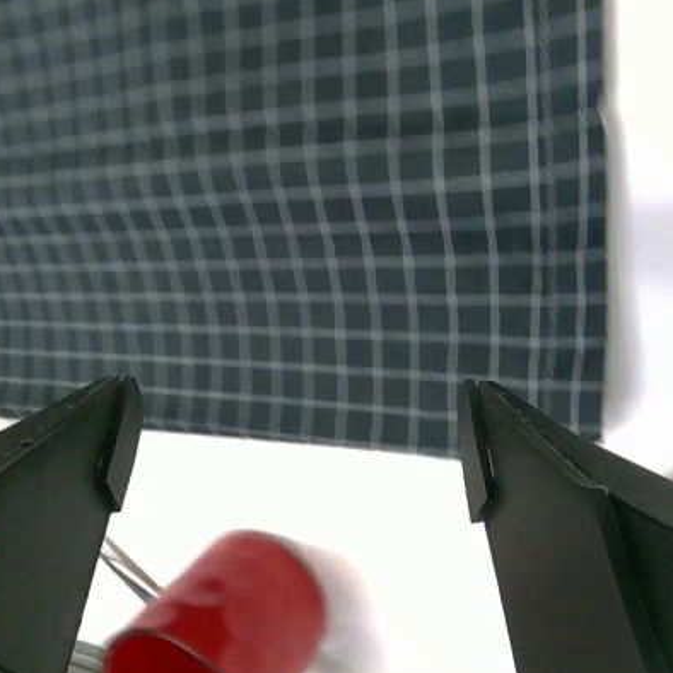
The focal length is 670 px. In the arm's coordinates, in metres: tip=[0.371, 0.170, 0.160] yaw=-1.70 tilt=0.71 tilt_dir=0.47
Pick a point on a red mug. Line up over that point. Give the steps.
Red mug: pixel (222, 646)
Spot straight below the gripper: (457, 264)
Offset right in the picture ~ -0.078 m
Offset up in the picture ~ -0.167 m
Picture right, in the arm's axes = (cos(yaw), sin(yaw)) = (cos(-1.70), sin(-1.70)) = (-0.129, -0.992)
Picture up, in the arm's axes = (-sin(yaw), cos(yaw)) = (0.992, -0.129)
Move = offset right * picture right + offset up * picture up = -0.078 * (-0.129, -0.992) + (-0.167) * (0.992, -0.129) = (-0.156, 0.099) m
New position = tip + move = (0.371, 0.170) + (-0.156, 0.099) = (0.215, 0.269) m
Distance to move = sqrt((-0.156)**2 + 0.099**2) = 0.185 m
Lined up before the move (within 0.02 m)? 0.185 >= 0.02, so no
